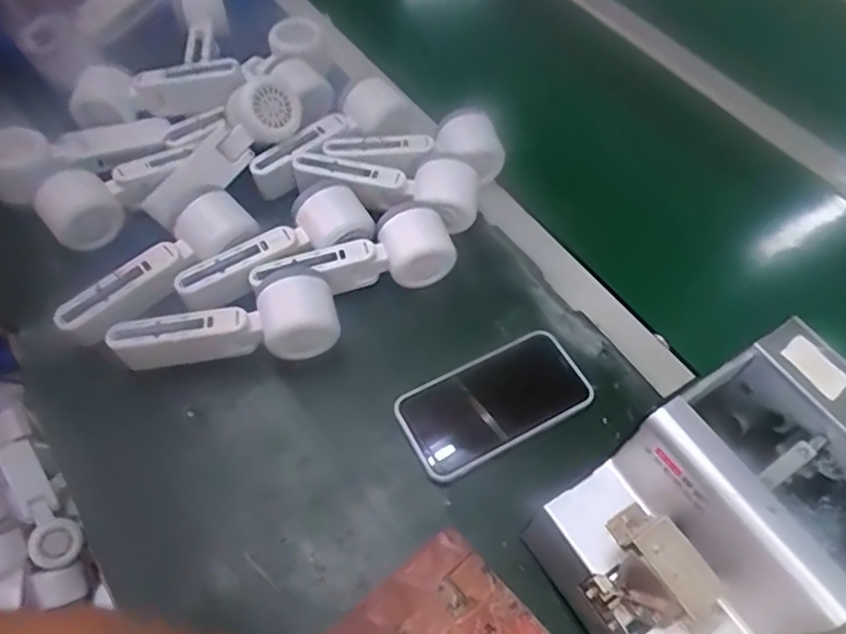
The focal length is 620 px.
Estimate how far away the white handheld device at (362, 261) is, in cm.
51.7
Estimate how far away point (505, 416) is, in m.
0.473
